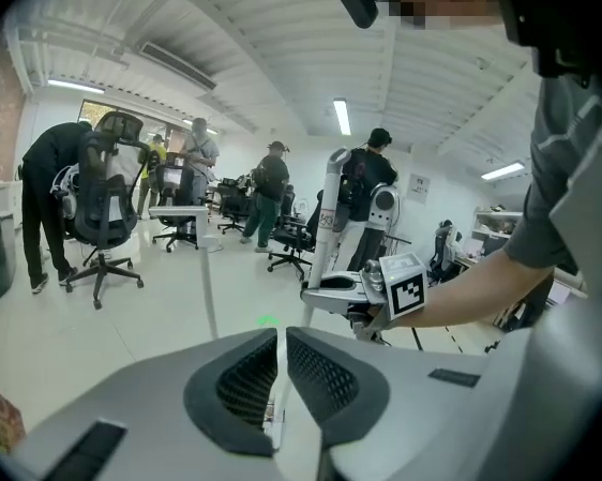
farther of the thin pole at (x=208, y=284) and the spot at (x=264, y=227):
spot at (x=264, y=227)
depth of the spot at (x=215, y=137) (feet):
16.5
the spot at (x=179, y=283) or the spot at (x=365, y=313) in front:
spot at (x=365, y=313)
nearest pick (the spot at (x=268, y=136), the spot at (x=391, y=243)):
spot at (x=391, y=243)
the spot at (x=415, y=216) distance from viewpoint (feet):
12.1
